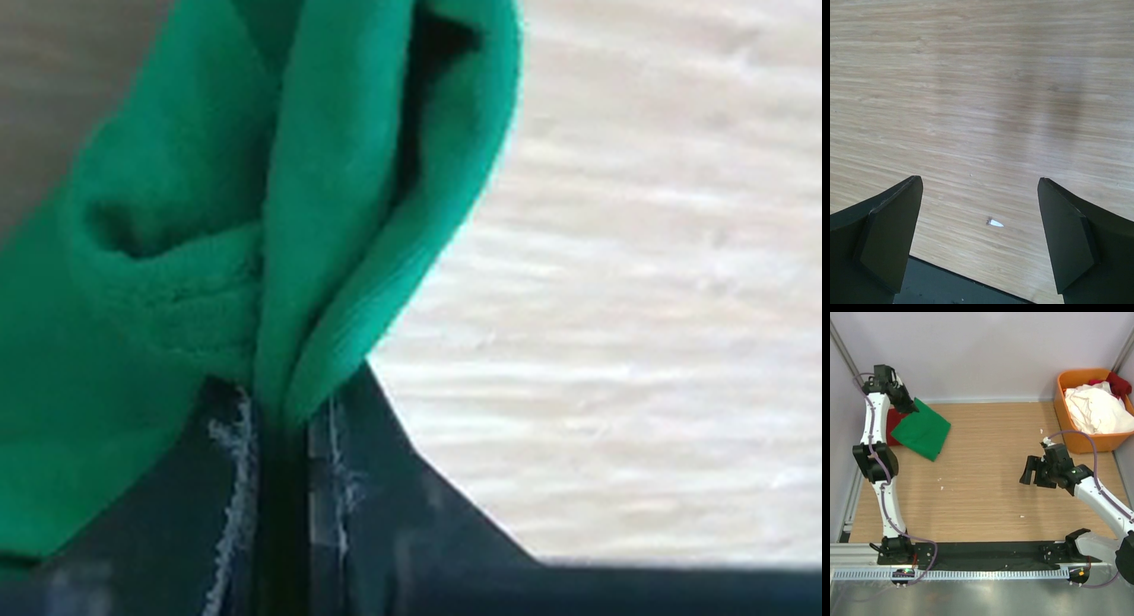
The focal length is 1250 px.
Determine whether the green t-shirt at pixel [328, 154] is positioned farther from the camera than the spot at pixel [779, 350]. (Y/N)

N

Depth of the spot at pixel [760, 121] from the viewer? No need to be exact.

422 millimetres

how far apart the spot at pixel [703, 372] and the green t-shirt at pixel [328, 154]
No need to be exact.

350 millimetres

Find the distance between the spot at pixel [328, 480] and the camera. No need to be exact.

97 millimetres

